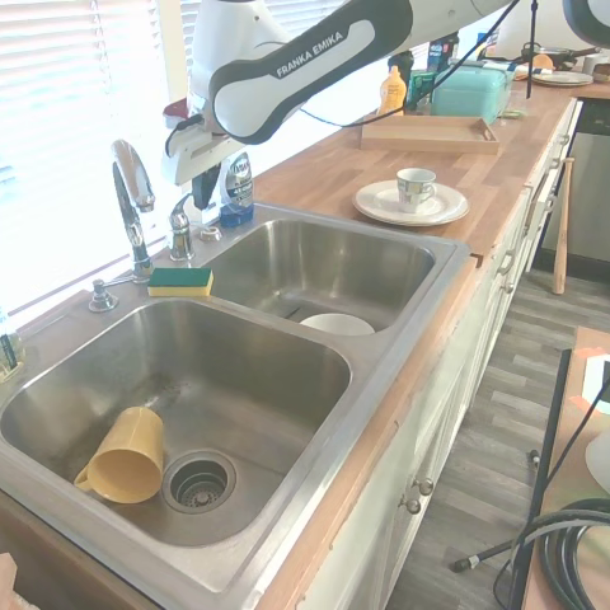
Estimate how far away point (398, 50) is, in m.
0.531
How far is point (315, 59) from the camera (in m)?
0.538
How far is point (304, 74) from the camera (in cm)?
55.0
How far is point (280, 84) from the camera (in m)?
0.564
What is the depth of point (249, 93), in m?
0.576
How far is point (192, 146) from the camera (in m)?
0.725
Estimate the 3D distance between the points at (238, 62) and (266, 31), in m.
0.094
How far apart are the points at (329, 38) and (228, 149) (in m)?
0.321
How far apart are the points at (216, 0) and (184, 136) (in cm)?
17.6
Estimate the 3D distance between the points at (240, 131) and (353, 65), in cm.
15.3
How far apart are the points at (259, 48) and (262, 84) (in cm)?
8.8
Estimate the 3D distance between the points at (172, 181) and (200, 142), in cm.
6.9
